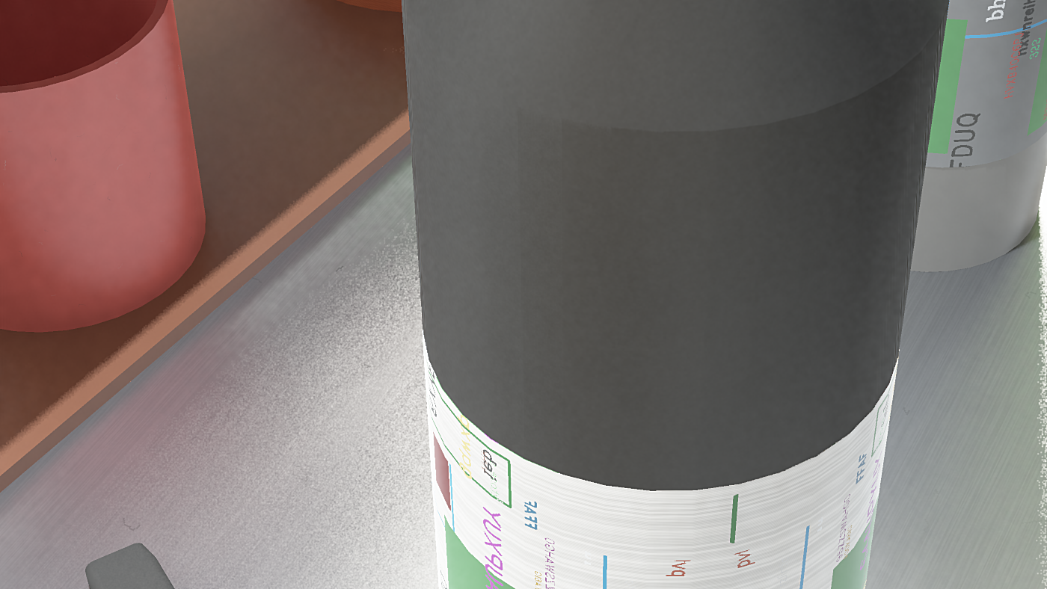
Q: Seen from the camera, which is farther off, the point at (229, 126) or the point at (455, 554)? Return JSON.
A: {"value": "point at (229, 126)"}
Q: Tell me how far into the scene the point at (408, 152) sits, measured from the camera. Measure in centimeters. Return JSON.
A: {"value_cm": 67.8}
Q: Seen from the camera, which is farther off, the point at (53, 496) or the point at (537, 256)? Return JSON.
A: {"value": "point at (53, 496)"}
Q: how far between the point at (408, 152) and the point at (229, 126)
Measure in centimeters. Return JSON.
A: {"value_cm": 5.8}
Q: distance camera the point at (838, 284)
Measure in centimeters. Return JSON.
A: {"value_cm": 33.9}
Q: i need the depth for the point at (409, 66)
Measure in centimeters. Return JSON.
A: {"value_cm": 34.1}
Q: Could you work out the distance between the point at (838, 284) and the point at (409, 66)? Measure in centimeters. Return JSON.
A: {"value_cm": 7.7}
